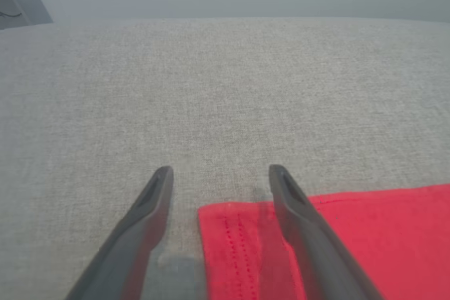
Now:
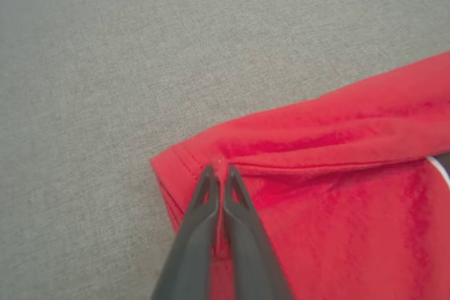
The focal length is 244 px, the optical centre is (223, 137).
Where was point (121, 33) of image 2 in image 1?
[210, 142]
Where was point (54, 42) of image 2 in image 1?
[123, 128]
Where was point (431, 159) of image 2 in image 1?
out of view
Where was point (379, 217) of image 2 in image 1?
out of view
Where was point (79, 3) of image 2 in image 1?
[165, 73]
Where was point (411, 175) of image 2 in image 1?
out of view
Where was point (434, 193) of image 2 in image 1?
out of view
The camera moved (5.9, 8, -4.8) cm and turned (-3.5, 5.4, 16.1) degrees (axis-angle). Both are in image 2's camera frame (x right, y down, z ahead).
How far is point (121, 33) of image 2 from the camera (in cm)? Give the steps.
Same point in image 1: (210, 142)
Lens distortion: small
Corrected for the turn = (210, 142) rotated by (3.5, -5.4, -16.1) degrees = (187, 134)
Disparity in y = 134 − 33 = 101 px
Pixels from centre = 134 − 137 = -3 px
Depth = (focal length × move down − pixels from centre × move ahead) / disparity = (244 × 8 − (-3) × (-4.8)) / 101 = (1952 − 14.4) / 101 = 1937.6 / 101 = 19.2 cm
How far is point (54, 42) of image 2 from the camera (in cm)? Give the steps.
Same point in image 1: (123, 128)
Lens distortion: small
Corrected for the turn = (123, 128) rotated by (3.5, -5.4, -16.1) degrees = (95, 145)
Disparity in y = 145 − 42 = 103 px
Pixels from centre = 145 − 137 = 8 px
Depth = (focal length × move down − pixels from centre × move ahead) / disparity = (244 × 8 − 8 × (-4.8)) / 103 = (1952 − (-38.4)) / 103 = 1990.4 / 103 = 19.3 cm
